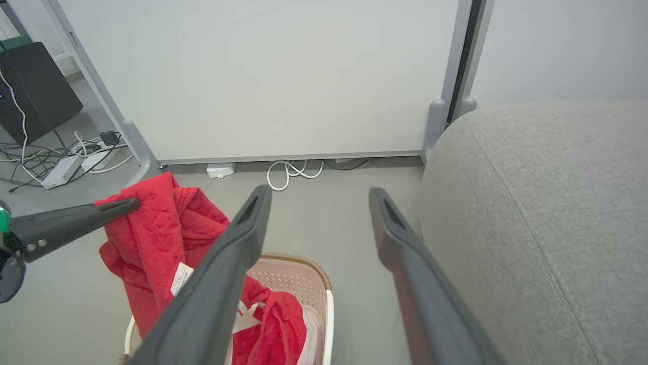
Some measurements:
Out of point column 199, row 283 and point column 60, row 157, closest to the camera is point column 199, row 283.
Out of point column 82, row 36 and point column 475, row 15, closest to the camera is point column 475, row 15.
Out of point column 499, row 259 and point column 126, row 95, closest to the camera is point column 499, row 259.
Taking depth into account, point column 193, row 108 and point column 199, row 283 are 791 mm apart.
